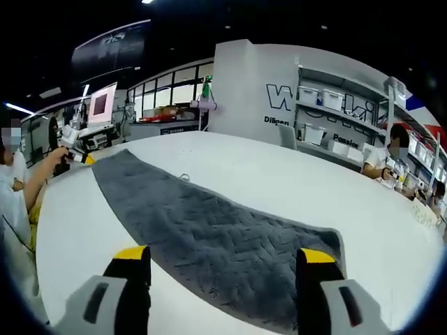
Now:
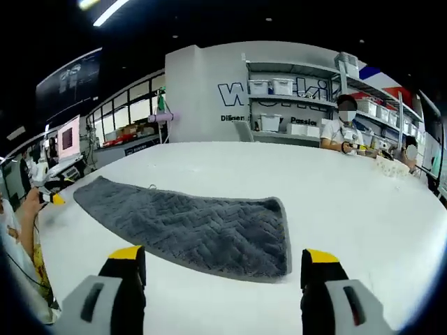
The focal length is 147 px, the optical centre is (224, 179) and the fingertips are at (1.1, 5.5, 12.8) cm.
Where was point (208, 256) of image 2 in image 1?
[251, 302]
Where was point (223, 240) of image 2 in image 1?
[275, 281]
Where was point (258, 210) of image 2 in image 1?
[314, 242]
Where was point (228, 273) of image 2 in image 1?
[272, 327]
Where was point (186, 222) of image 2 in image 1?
[226, 243]
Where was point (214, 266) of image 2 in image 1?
[257, 315]
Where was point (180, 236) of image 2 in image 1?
[216, 265]
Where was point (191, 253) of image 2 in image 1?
[227, 294]
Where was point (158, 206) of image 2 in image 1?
[189, 207]
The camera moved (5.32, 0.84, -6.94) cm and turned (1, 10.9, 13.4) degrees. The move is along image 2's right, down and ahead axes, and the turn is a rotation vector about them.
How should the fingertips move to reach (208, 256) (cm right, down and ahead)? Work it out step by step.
Match in image 1: (251, 302)
Lens distortion: too large to triangulate
Depth ≈ 17.1 cm
Right of the camera ≈ -2.0 cm
Down from the camera ≈ 10.0 cm
Offset = (right, down, depth) − fingertips = (-2.0, 10.0, 17.1) − (1.1, 5.5, 12.8) = (-3.1, 4.5, 4.3) cm
Between the fingers? no
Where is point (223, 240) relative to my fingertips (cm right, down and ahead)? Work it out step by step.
Match in image 1: (275, 281)
Lens distortion: too large to triangulate
Depth ≈ 19.3 cm
Right of the camera ≈ 0.0 cm
Down from the camera ≈ 8.5 cm
Offset = (right, down, depth) − fingertips = (0.0, 8.5, 19.3) − (1.1, 5.5, 12.8) = (-1.1, 3.0, 6.5) cm
Between the fingers? no
